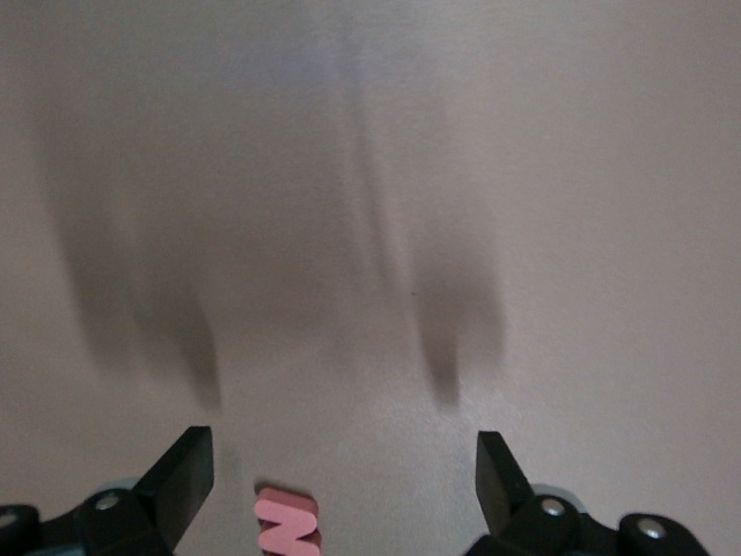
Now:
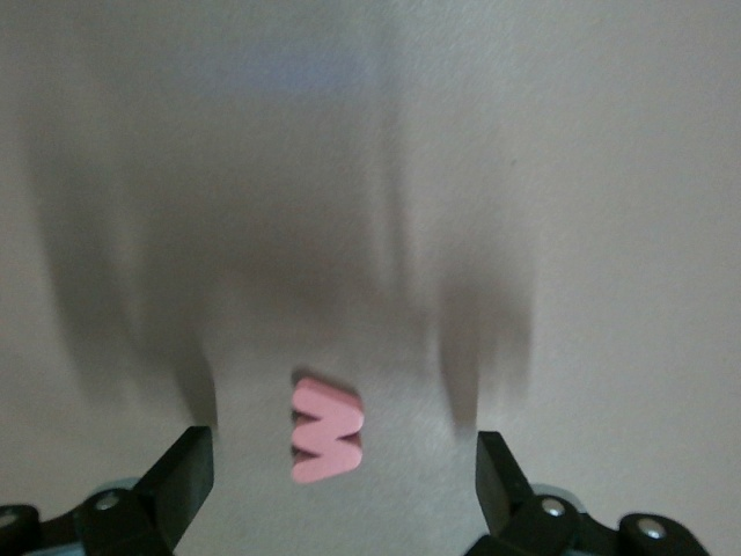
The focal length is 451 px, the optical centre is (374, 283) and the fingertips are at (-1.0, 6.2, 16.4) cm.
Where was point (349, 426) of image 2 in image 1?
[306, 528]
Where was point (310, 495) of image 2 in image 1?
out of view
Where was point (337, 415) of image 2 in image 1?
[294, 519]
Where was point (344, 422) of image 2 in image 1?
[301, 525]
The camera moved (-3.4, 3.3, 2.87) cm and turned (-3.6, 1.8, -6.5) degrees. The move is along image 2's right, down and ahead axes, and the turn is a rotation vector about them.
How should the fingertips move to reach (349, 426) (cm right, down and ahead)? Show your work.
Same point in image 1: (306, 528)
Lens distortion: small
Without the rotation = (306, 528) rotated by (3.6, -1.8, 6.5) degrees = (269, 484)
Disparity in x = 269 - 349 = -80 px
Pixels from centre = 269 - 374 = -105 px
Depth = (focal length * move right - pixels from centre * move ahead) / disparity = (451 * (-3.4) - (-105) * 2.87) / (-80) = (-1533.4 - (-301.35)) / (-80) = -1232.05 / (-80) = 15.4 cm
Right of the camera = (x - centre x) * depth / focal length = (349 - 374) * 15.4 / 451 = -0.9 cm
Down from the camera = (y - centre y) * depth / focal length = (426 - 283) * 15.4 / 451 = 4.9 cm
From the fingertips = (right, down, depth) - fingertips = (-0.9, 4.9, 15.4) - (-1.0, 6.2, 16.4) = (0.1, -1.3, -1.0) cm
Would the fingertips close on that exact spot? maybe
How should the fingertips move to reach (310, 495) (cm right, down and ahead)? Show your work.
Same point in image 1: out of view, so can't triangulate
Depth by eye ~ 16.3 cm
Right of the camera = (x - centre x) * depth / focal length = (310 - 374) * 16.3 / 451 = -2.3 cm
Down from the camera = (y - centre y) * depth / focal length = (495 - 283) * 16.3 / 451 = 7.7 cm
From the fingertips = (right, down, depth) - fingertips = (-2.3, 7.7, 16.3) - (-1.0, 6.2, 16.4) = (-1.3, 1.5, -0.1) cm
Would the fingertips close on that exact spot? maybe
